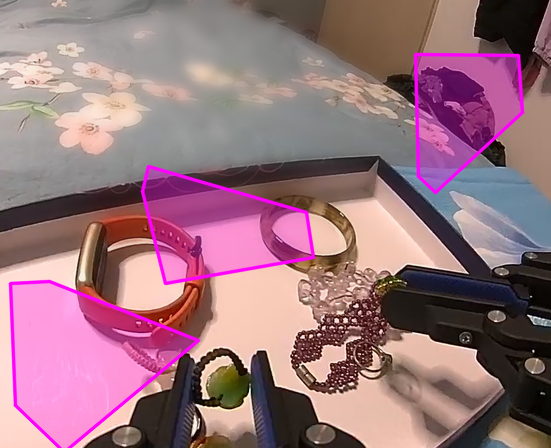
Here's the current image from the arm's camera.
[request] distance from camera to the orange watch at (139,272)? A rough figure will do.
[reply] 19 centimeters
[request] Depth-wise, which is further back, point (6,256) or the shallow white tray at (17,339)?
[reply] point (6,256)
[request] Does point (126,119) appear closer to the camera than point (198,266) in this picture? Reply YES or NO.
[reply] NO
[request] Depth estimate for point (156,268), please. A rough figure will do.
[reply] 19 centimeters
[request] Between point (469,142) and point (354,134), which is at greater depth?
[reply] point (469,142)
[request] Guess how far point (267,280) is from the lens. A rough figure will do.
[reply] 20 centimeters
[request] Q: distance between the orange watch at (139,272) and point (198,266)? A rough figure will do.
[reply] 4 centimeters
